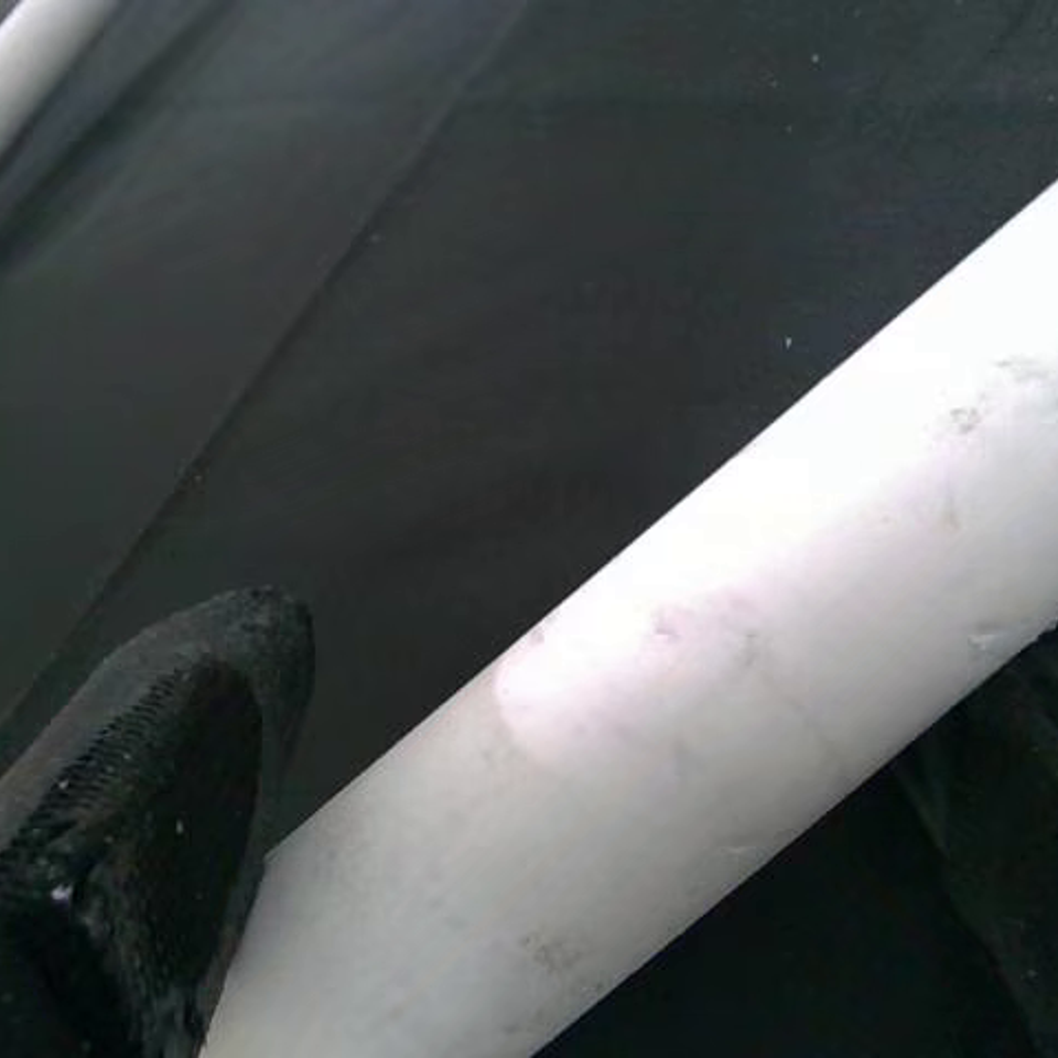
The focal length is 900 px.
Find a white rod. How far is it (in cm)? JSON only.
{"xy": [1034, 419], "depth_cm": 6.9}
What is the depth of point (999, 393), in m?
0.071
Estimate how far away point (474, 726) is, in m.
0.082
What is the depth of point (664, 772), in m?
0.073
